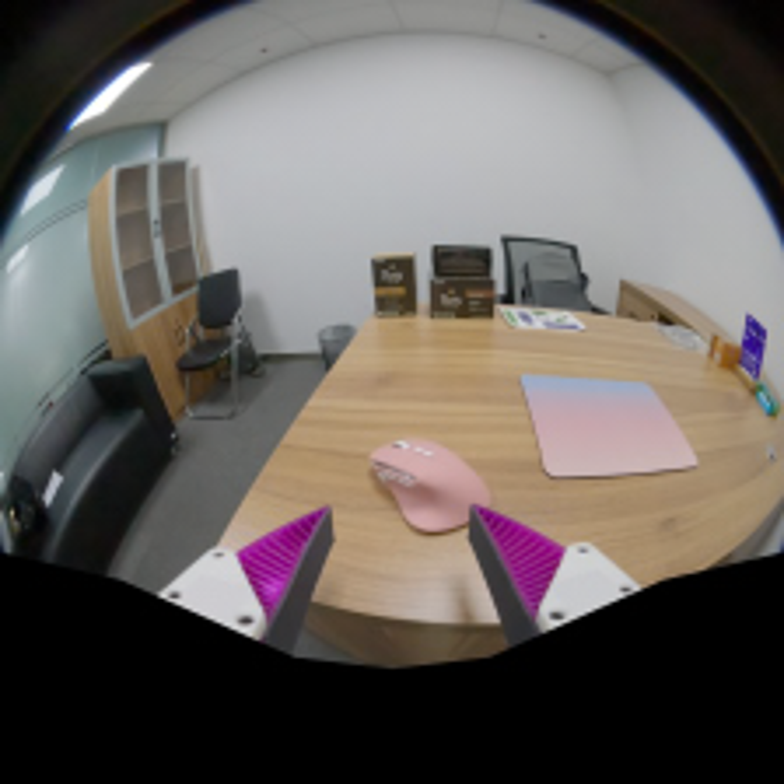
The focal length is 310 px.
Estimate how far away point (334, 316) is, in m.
2.011
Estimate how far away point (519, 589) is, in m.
0.076
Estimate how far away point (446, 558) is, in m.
0.219
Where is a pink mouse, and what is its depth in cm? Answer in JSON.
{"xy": [432, 484], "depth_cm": 24.3}
